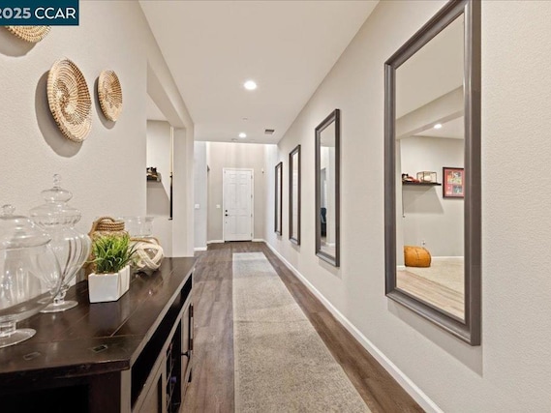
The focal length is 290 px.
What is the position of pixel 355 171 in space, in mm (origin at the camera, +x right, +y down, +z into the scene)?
(724, -313, 2585)

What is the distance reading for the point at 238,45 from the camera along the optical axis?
2797mm

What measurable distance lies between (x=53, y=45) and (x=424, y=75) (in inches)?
73.6

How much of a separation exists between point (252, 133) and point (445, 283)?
5.26m

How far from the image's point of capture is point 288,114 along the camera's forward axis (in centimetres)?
487

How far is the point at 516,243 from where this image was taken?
1112 mm

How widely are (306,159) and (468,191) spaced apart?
308 centimetres

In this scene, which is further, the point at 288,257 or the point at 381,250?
the point at 288,257

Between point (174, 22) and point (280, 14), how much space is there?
0.88 metres

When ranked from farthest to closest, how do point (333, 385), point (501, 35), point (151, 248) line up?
point (333, 385) → point (151, 248) → point (501, 35)

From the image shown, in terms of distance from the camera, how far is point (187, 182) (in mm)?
4864

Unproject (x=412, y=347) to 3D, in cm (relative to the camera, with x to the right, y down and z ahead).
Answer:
(84, 87, 176)

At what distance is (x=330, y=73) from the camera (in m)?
3.26

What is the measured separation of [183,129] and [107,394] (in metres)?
4.69

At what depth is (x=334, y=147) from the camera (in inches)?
121

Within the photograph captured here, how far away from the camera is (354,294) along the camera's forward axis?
2.59 meters

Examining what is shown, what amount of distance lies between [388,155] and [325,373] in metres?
1.59

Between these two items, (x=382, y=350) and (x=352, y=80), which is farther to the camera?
(x=352, y=80)

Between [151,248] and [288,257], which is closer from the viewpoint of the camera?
[151,248]

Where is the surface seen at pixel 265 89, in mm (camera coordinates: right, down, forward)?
(-122, -1552, 3860)

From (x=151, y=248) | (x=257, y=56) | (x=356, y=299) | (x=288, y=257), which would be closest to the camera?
(x=151, y=248)

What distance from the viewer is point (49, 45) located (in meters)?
1.20

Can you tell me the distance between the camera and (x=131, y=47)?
6.89ft
